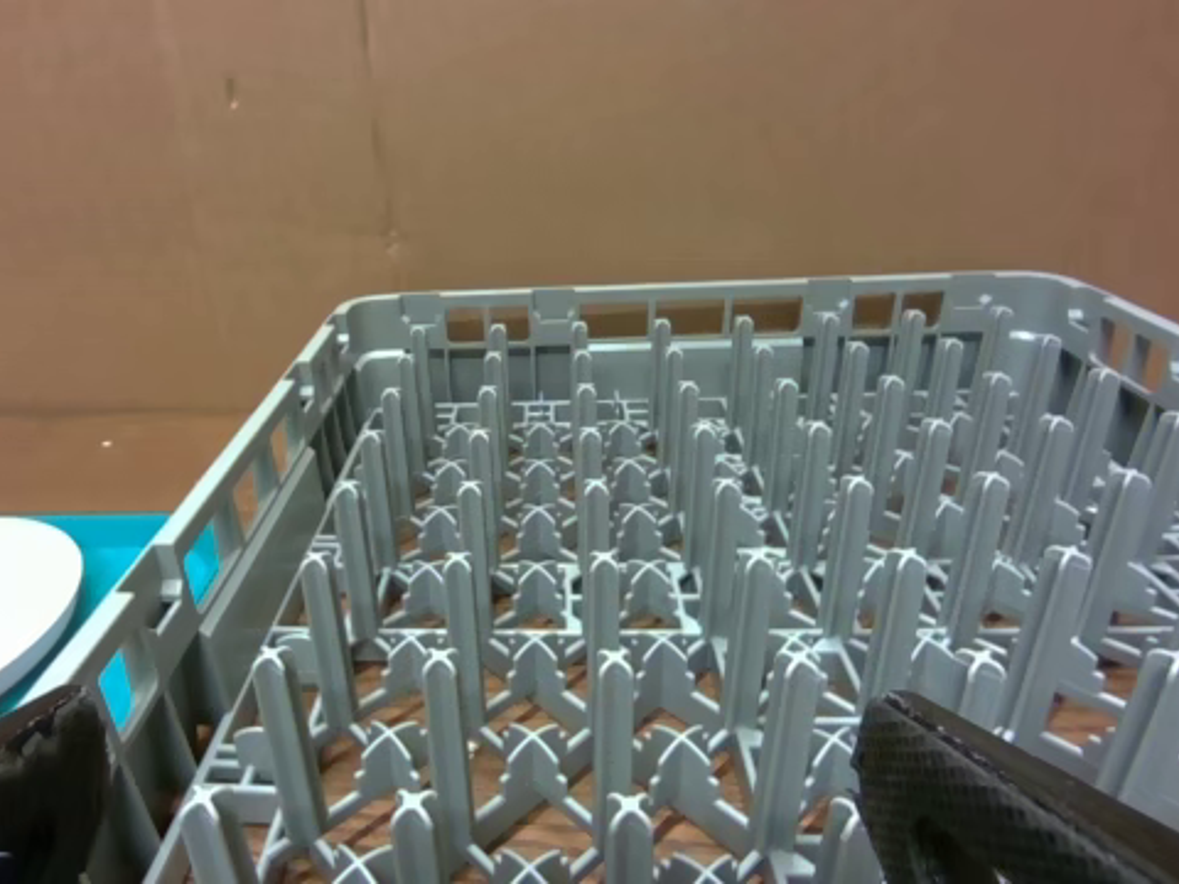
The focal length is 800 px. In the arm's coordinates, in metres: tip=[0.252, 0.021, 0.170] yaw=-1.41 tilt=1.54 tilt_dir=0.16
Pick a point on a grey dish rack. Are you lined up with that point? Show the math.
Grey dish rack: pixel (514, 580)
Spot straight below the gripper: below the picture
Gap right in the picture ≈ 0.006 m
Gap up in the picture ≈ 0.272 m
Picture right, in the arm's axes = (cos(yaw), sin(yaw)) = (cos(-1.41), sin(-1.41)) = (0.160, -0.987)
Picture up, in the arm's axes = (-sin(yaw), cos(yaw)) = (0.987, 0.160)
Move = gap right · picture right + gap up · picture up = 0.006 · (0.160, -0.987) + 0.272 · (0.987, 0.160) = (0.269, 0.038) m
Target = tip + move = (0.252, 0.021) + (0.269, 0.038) = (0.521, 0.059) m
Length of the move = √(0.269² + 0.038²) = 0.272 m
Lined up (within 0.02 m)? 0.272 ≥ 0.02, so no
